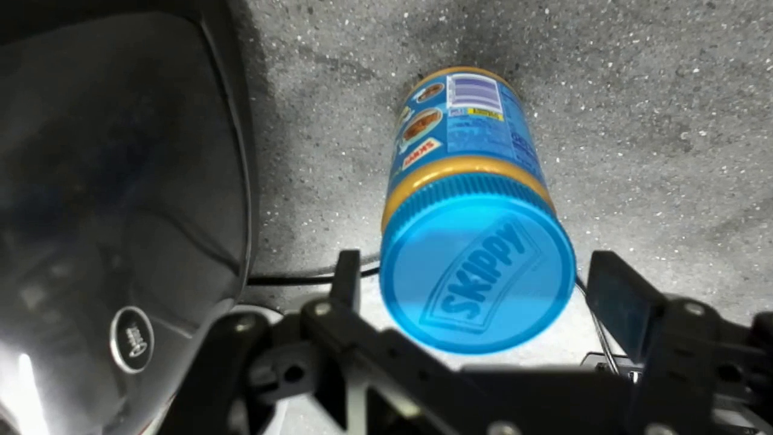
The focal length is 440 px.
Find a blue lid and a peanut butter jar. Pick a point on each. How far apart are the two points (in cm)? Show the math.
Blue lid: pixel (477, 277), depth ≈ 16.5 cm
Peanut butter jar: pixel (468, 121), depth ≈ 19.3 cm
Gap in the image plane ≈ 6.4 cm
Depth gap = 19.3 - 16.5 = 2.8 cm
Straight-line distance = sqrt(gap in the image plane^2 + depth gap^2) = sqrt(6.4^2 + 2.8^2) = 7.0 cm
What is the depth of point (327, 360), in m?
0.11
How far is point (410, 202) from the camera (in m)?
0.16
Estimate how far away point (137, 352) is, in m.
0.18
